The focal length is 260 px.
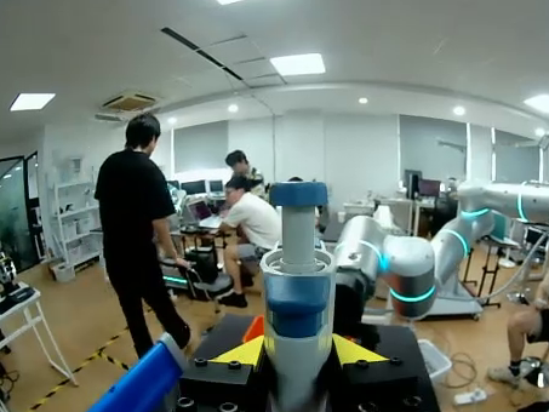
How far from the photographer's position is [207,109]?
179.77 inches

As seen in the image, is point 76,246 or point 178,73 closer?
point 178,73

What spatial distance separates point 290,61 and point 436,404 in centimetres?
317.5

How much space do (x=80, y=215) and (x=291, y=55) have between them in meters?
4.155

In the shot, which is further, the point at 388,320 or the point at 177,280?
the point at 177,280

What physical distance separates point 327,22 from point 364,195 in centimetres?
392.2

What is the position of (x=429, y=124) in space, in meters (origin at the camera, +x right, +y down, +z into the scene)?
(3.272, -1.895, 4.654)

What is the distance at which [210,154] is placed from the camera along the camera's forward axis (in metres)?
6.018

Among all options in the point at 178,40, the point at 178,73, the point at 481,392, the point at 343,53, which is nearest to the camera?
the point at 481,392

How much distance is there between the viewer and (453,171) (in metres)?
4.657

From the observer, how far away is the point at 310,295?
7.3cm

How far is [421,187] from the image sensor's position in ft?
15.229

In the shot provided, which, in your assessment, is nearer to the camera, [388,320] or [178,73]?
[388,320]

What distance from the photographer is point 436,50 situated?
6.354 feet

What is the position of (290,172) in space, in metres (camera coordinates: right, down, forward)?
(0.330, -0.714, 5.466)

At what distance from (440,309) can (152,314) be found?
2.770 meters

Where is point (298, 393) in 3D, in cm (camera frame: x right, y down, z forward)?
(0.8, 6.8, 7.6)

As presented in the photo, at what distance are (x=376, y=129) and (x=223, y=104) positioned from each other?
10.090 ft

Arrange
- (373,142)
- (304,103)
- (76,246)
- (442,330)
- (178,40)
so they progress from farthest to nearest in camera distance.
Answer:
1. (373,142)
2. (304,103)
3. (76,246)
4. (178,40)
5. (442,330)

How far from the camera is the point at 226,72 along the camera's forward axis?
3.011 metres

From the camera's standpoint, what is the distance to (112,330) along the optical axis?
6.123 ft

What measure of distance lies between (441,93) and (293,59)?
227.6cm

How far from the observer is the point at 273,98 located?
4.162m
